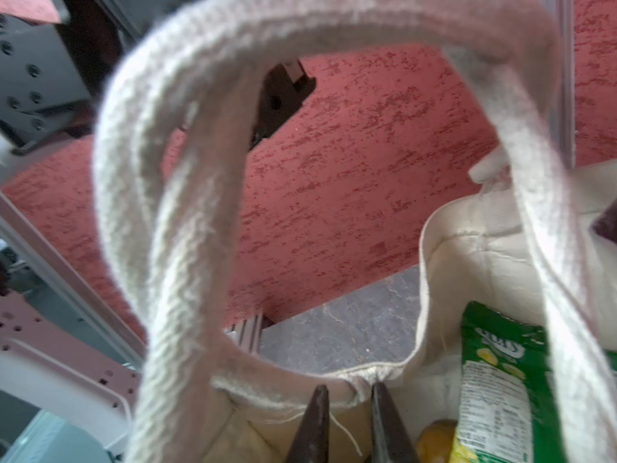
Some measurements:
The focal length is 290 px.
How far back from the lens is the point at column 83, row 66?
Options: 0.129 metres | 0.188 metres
0.188 metres
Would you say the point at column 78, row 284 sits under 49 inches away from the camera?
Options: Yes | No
Yes
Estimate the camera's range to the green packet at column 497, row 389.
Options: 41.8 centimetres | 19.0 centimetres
19.0 centimetres
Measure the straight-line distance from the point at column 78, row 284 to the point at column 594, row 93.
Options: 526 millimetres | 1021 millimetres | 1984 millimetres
1021 millimetres
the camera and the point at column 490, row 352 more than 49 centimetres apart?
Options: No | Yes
No
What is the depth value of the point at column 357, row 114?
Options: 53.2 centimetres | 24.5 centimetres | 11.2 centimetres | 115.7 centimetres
53.2 centimetres
